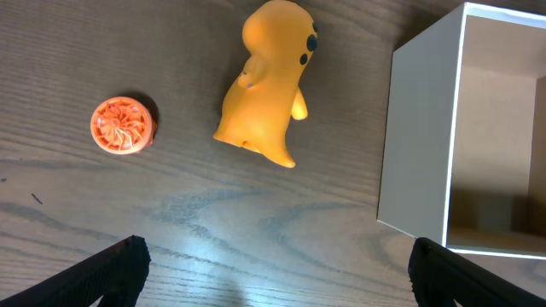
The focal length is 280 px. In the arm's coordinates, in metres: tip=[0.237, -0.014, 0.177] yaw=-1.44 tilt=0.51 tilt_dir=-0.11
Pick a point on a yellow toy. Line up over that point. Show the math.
Yellow toy: at (264, 98)
Spot straight below the gripper: (249, 194)
Gap right in the picture ≈ 0.008 m
Gap up in the picture ≈ 0.083 m
Picture right, in the arm's axes = (cos(yaw), sin(yaw)) = (cos(-1.44), sin(-1.44)) = (0.130, -0.991)
Picture up, in the arm's axes = (-sin(yaw), cos(yaw)) = (0.991, 0.130)
Move = gap right · picture right + gap up · picture up = 0.008 · (0.130, -0.991) + 0.083 · (0.991, 0.130) = (0.083, 0.003) m
Goal = tip + move = (0.237, -0.014) + (0.083, 0.003) = (0.320, -0.011) m
Length of the move = √(0.083² + 0.003²) = 0.083 m
Lined up before the move (within 0.02 m)? 0.083 ≥ 0.02, so no
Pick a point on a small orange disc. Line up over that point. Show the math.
Small orange disc: at (124, 126)
Spot straight below the gripper: (249, 194)
Gap right in the picture ≈ -0.114 m
Gap up in the picture ≈ 0.063 m
Picture right, in the arm's axes = (cos(yaw), sin(yaw)) = (cos(-1.44), sin(-1.44)) = (0.130, -0.991)
Picture up, in the arm's axes = (-sin(yaw), cos(yaw)) = (0.991, 0.130)
Move = gap right · picture right + gap up · picture up = -0.114 · (0.130, -0.991) + 0.063 · (0.991, 0.130) = (0.048, 0.121) m
Goal = tip + move = (0.237, -0.014) + (0.048, 0.121) = (0.285, 0.107) m
Length of the move = √(0.048² + 0.121²) = 0.130 m
Lined up before the move (within 0.02 m)? 0.130 ≥ 0.02, so no
